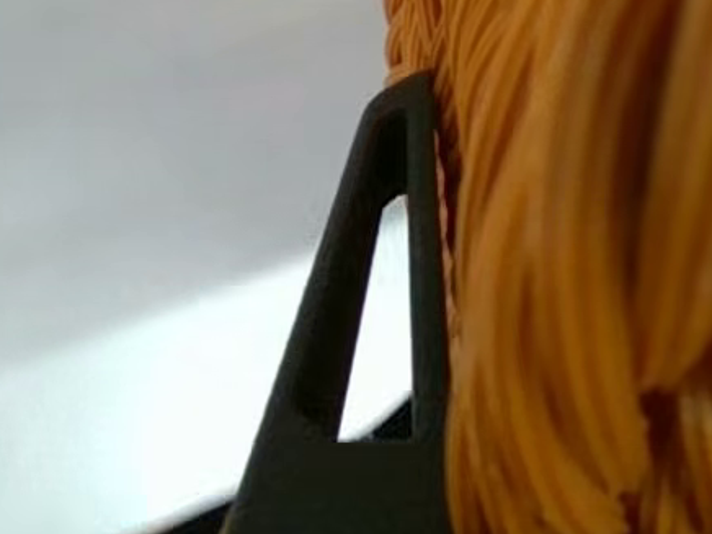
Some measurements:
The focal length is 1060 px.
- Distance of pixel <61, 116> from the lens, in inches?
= 10.4
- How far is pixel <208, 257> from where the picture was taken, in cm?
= 31.2
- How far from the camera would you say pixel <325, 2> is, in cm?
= 27.1
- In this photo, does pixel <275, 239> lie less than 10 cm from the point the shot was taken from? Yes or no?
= no
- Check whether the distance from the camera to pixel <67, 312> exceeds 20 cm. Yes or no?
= yes
